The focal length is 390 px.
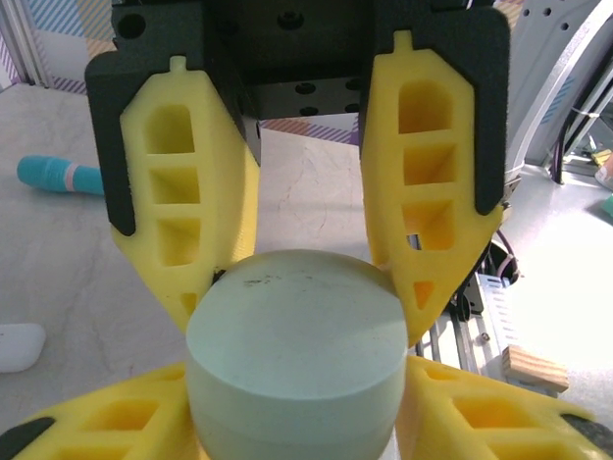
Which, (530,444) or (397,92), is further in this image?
(397,92)

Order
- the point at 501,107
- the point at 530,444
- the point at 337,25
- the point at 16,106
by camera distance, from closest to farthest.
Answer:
the point at 530,444, the point at 501,107, the point at 337,25, the point at 16,106

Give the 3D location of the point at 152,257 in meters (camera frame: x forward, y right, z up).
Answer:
(0.084, -0.034, -0.006)

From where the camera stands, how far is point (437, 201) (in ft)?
0.262

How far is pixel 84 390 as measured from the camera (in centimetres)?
33.6

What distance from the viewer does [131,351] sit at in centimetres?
36.9

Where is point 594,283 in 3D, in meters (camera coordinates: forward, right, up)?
(0.538, 0.404, -0.076)

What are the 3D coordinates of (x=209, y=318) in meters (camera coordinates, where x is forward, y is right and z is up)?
(0.069, -0.018, -0.016)

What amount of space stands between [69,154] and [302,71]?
1.905 feet

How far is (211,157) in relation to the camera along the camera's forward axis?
82 millimetres

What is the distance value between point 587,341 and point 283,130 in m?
0.602

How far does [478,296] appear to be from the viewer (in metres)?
0.477

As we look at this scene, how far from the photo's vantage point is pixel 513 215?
24.66 inches

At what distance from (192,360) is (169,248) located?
3.3 cm

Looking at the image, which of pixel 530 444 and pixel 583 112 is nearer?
pixel 530 444

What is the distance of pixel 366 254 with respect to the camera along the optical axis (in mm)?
511

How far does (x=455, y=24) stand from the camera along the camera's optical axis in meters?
0.074

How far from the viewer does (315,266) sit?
8.5cm

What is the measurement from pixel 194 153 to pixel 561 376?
46.0cm

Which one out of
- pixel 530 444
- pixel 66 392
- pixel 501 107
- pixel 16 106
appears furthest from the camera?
pixel 16 106

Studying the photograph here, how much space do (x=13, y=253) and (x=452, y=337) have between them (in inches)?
19.96

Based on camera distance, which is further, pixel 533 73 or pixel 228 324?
pixel 533 73

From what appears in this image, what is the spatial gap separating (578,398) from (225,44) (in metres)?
0.489
